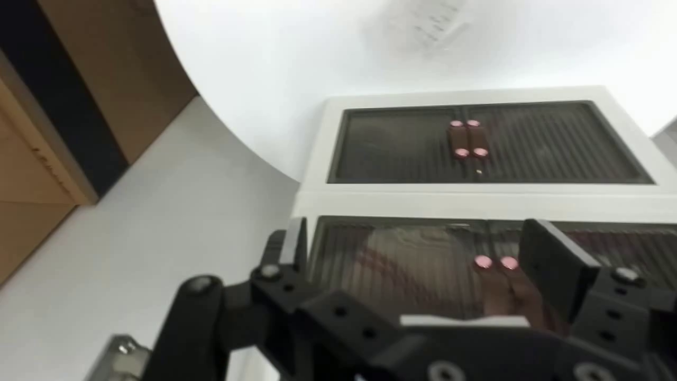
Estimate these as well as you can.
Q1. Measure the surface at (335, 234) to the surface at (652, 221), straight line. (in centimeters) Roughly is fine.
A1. 34 centimeters or so.

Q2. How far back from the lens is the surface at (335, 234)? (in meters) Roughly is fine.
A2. 0.46 meters.

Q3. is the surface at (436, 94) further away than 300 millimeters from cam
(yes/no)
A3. Yes.

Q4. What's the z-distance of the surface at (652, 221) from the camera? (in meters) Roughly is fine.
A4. About 0.41 meters from the camera.

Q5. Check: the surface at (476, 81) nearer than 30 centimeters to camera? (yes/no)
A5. No.

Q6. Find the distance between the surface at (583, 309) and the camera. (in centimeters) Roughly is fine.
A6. That's 9 centimeters.

